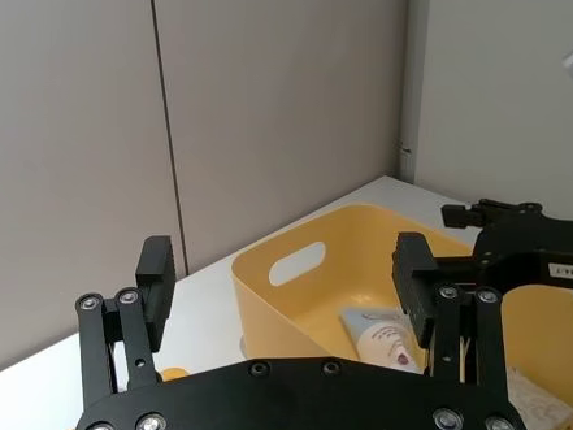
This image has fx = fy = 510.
- Determine the distance from the surface at x=225, y=147 to the surface at x=256, y=248.
1: 49 millimeters
2: 24 millimeters
3: 101 millimeters
4: 210 millimeters
- 4
- Determine the distance from the surface at x=507, y=140 to the surface at x=69, y=200.
1: 1362 millimeters
2: 6526 millimeters
3: 622 millimeters
4: 2981 millimeters
- 3
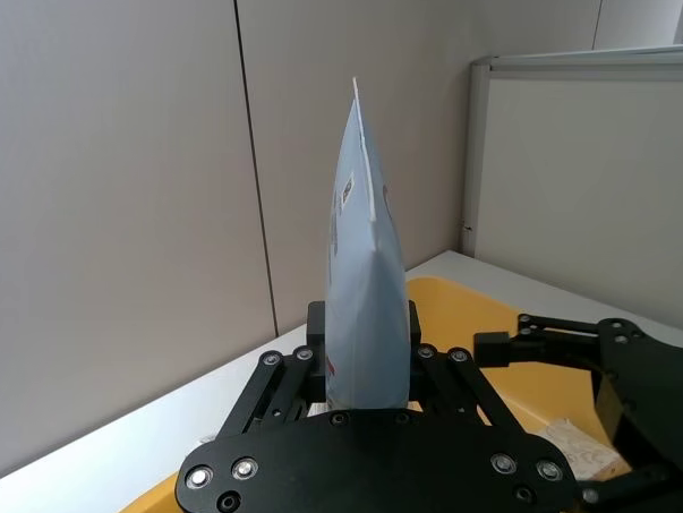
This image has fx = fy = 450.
- Determine the distance from the surface at x=460, y=109 to the surface at x=544, y=344.
1: 2309 millimeters
2: 692 millimeters
3: 1264 millimeters
4: 4220 millimeters
- 2
- Determine the distance from the surface at x=561, y=274 to the surface at x=144, y=169.
1: 693 millimeters
2: 423 millimeters
3: 1858 millimeters
4: 1135 millimeters
- 1
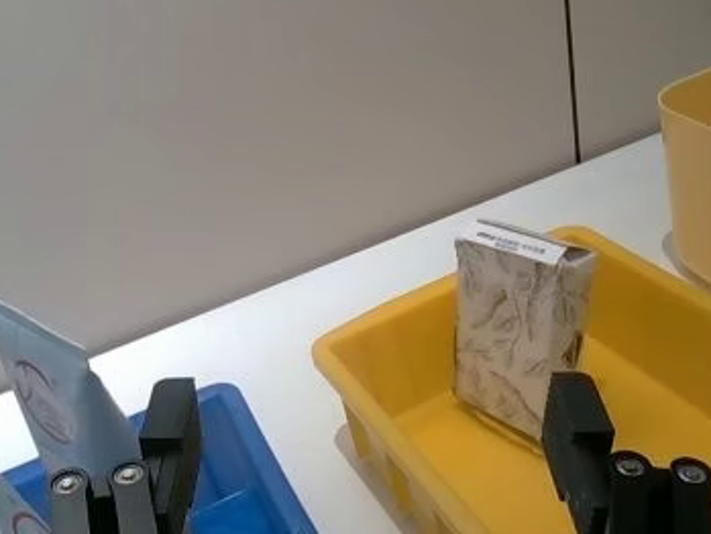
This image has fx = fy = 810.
- Determine the distance from the surface at x=591, y=141 to the surface at x=294, y=109.
1: 298 millimeters
2: 193 millimeters
3: 460 millimeters
4: 711 millimeters
- 1
- Determine the distance from the surface at x=78, y=127 to the surface at x=549, y=288.
1: 479 millimeters
2: 209 millimeters
3: 317 millimeters
4: 138 millimeters
- 3
